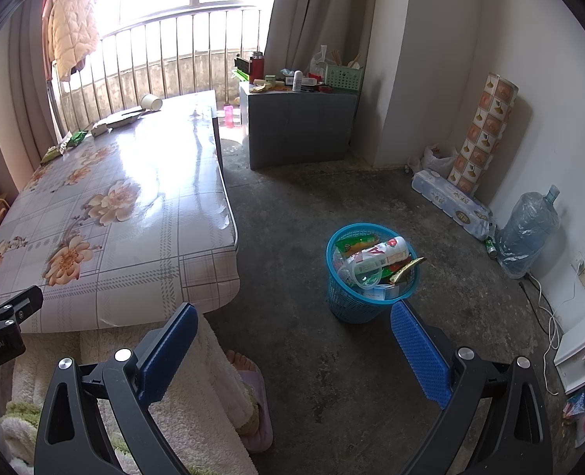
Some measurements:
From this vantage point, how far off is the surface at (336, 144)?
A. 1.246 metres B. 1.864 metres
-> A
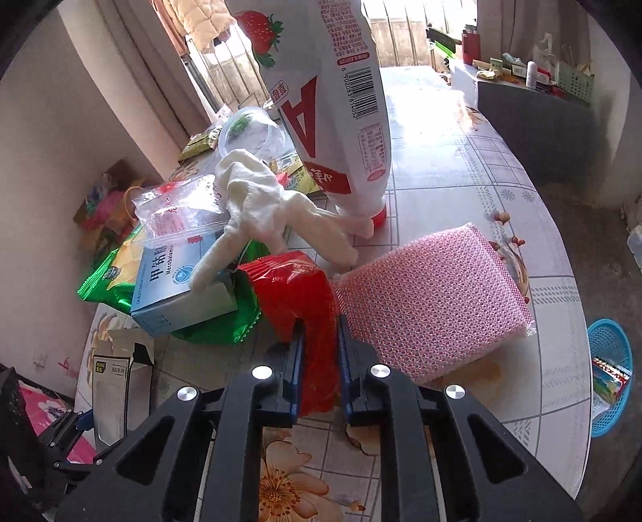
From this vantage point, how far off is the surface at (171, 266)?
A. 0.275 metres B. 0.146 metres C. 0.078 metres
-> B
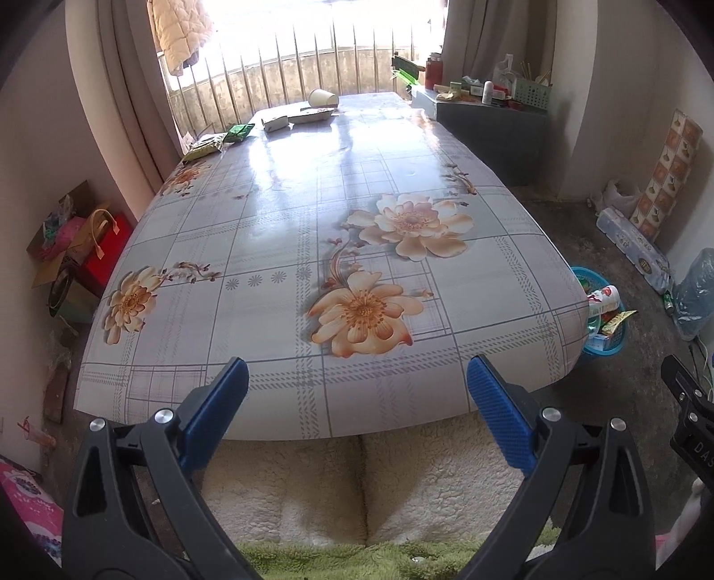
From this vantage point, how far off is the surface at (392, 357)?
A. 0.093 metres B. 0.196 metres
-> B
